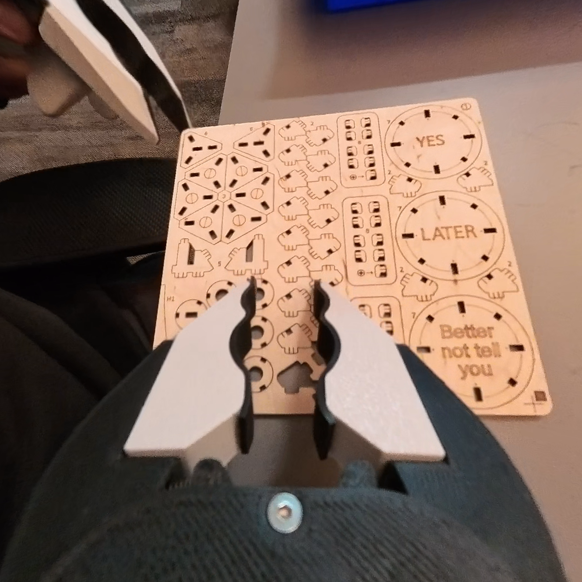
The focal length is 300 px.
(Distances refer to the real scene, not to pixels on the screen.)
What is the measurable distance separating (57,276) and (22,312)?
71mm

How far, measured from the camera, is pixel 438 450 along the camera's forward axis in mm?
62

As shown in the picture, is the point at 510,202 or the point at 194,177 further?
the point at 194,177

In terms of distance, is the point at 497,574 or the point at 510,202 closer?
the point at 497,574

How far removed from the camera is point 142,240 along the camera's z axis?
0.226m

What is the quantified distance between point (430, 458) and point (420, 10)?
293 mm

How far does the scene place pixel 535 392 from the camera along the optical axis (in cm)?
13.2

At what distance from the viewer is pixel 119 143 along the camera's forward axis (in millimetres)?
1189

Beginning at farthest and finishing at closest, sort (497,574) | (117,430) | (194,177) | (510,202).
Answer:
1. (194,177)
2. (510,202)
3. (117,430)
4. (497,574)

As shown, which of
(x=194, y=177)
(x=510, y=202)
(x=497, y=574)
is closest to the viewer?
(x=497, y=574)

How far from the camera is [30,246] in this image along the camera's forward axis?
0.782 feet

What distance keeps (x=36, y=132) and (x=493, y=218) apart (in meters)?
1.707

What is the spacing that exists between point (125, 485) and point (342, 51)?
272mm

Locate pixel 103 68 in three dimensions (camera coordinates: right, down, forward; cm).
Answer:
(-9.7, -11.3, 15.8)

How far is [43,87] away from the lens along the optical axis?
0.566 ft

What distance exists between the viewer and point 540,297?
14.7cm

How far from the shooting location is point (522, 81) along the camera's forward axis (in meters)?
0.194

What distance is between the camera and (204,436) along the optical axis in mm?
63

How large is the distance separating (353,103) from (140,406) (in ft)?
0.703

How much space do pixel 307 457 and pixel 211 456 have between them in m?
0.082

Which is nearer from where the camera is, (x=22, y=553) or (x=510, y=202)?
(x=22, y=553)

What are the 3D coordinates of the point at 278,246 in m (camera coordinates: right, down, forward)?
(-0.008, -0.024, 0.170)

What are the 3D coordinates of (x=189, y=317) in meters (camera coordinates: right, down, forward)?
(-0.055, 0.015, 0.159)
